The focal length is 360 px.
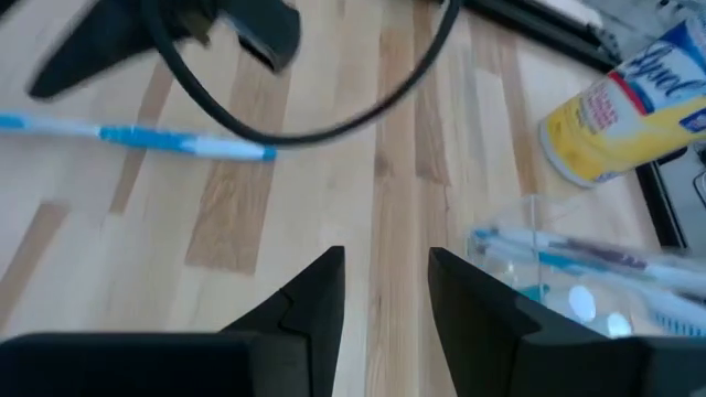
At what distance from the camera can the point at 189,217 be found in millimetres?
247

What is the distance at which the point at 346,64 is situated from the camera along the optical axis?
365 mm

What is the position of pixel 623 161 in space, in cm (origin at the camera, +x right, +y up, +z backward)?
(28.9, 4.0, -37.9)

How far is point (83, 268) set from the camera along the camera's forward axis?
0.697 ft

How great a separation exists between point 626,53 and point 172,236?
28.23 inches

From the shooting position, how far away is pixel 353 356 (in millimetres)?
253

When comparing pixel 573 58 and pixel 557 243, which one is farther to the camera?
pixel 573 58

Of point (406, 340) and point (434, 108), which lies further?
point (434, 108)

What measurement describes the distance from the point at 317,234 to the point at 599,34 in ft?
1.975

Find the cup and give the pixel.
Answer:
(574, 276)

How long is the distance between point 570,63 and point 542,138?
8.33 inches

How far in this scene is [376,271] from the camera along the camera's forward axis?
0.286 meters

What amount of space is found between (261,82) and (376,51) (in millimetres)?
142

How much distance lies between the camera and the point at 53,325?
197mm

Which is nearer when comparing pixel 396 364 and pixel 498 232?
pixel 396 364

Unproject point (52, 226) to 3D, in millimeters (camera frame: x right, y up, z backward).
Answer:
(-182, -17, -214)

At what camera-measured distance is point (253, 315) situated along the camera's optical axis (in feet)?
0.213

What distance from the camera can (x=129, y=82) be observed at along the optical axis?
10.57 inches
